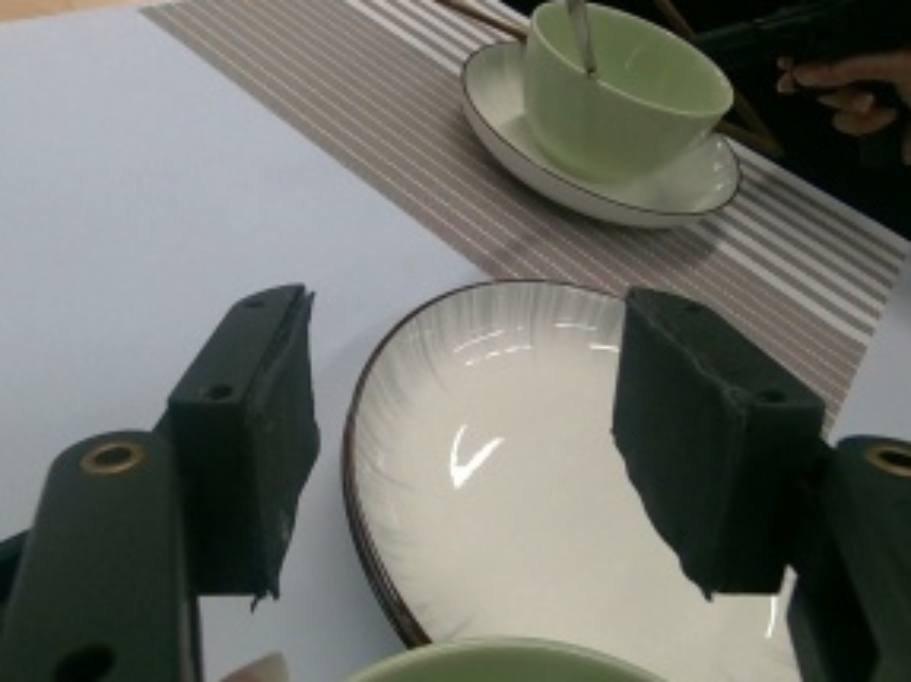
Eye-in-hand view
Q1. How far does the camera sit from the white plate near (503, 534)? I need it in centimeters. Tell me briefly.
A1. Roughly 23.0 cm.

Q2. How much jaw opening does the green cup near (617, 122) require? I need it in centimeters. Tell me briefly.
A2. Around 10.7 cm, I'd say.

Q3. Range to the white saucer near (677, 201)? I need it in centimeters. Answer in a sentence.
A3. The depth is 40.6 cm.

